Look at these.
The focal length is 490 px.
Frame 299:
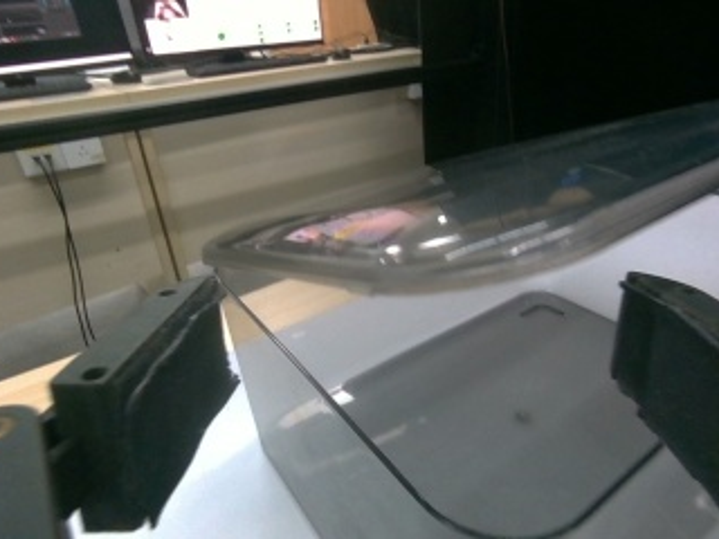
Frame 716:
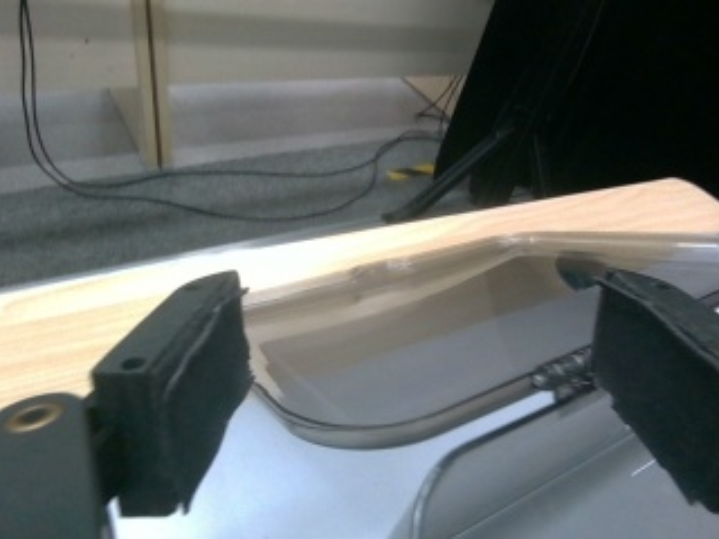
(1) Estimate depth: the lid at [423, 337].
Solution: Around 9.7 in
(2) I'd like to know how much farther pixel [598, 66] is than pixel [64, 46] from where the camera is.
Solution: Around 6.5 in
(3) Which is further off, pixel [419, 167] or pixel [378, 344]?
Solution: Pixel [419, 167]
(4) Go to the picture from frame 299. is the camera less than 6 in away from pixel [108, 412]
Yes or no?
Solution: Yes
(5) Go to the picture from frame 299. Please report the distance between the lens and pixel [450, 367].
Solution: Around 11.1 in
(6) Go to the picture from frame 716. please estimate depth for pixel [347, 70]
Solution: Around 55.6 in
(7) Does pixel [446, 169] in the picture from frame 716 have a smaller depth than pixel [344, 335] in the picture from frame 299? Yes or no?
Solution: No
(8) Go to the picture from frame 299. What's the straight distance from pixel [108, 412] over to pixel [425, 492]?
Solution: Around 7.0 in
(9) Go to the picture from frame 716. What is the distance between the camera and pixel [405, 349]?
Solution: Around 9.2 in
